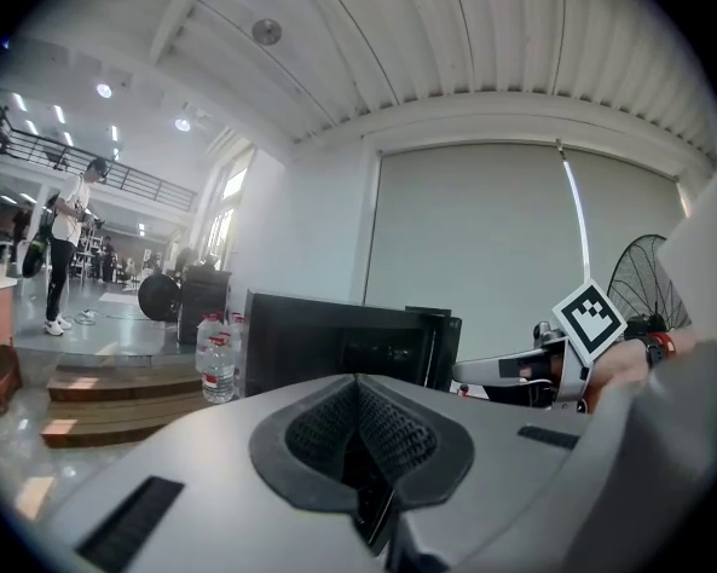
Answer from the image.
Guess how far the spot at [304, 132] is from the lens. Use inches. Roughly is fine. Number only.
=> 87
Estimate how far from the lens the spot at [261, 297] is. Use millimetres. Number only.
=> 263
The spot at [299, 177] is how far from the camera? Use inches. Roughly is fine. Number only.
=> 95
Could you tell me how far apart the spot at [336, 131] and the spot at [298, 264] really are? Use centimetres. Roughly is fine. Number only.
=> 190
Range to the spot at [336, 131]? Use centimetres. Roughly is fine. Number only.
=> 204
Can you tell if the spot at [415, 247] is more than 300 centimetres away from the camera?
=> No.
